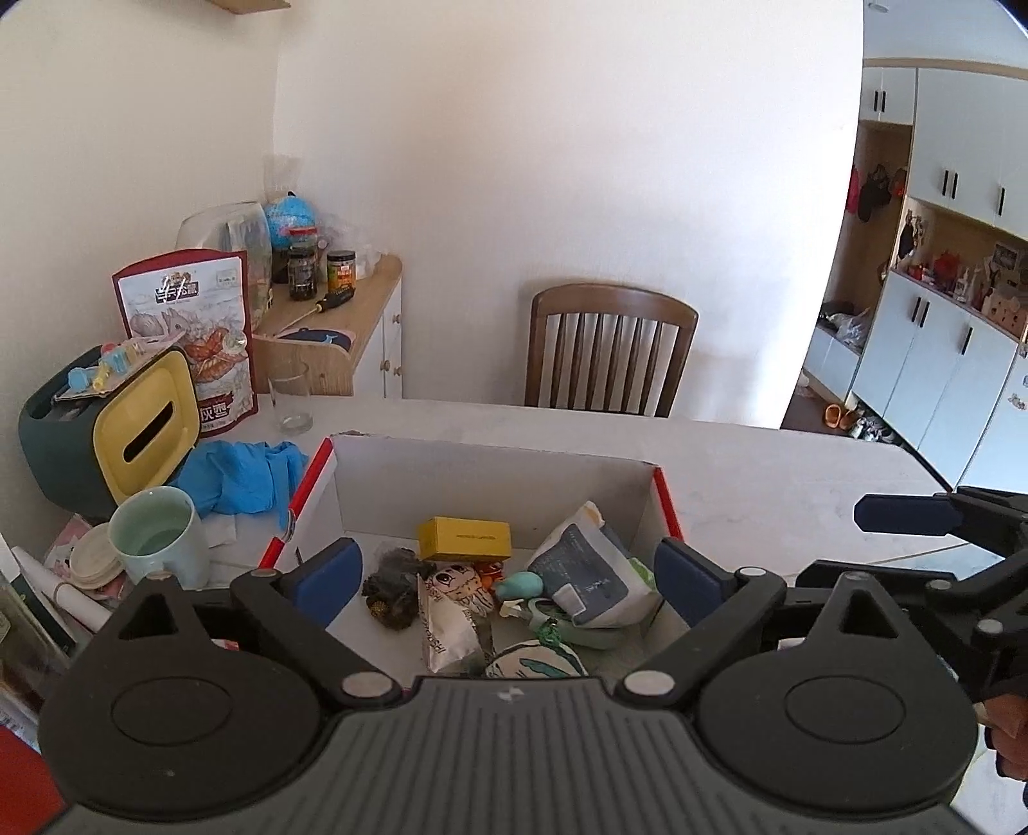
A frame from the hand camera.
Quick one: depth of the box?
Depth: 0.393 metres.
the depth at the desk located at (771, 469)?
The desk sits about 0.595 metres away.
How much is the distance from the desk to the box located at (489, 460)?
They're about 0.431 metres apart.
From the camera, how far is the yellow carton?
The yellow carton sits about 0.377 metres away.
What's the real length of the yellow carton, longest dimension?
close to 0.078 metres
